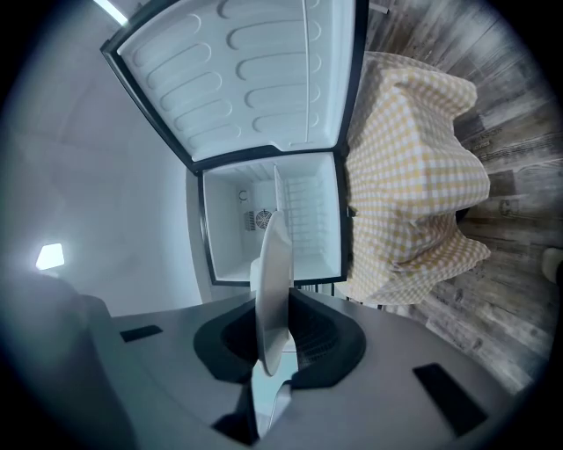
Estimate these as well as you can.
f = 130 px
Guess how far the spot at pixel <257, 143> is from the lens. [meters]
0.298

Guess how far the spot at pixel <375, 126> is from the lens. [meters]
0.198

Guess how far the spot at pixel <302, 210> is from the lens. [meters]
0.578

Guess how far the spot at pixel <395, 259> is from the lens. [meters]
0.203

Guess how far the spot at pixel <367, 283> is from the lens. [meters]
0.299

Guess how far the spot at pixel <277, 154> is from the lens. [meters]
0.342

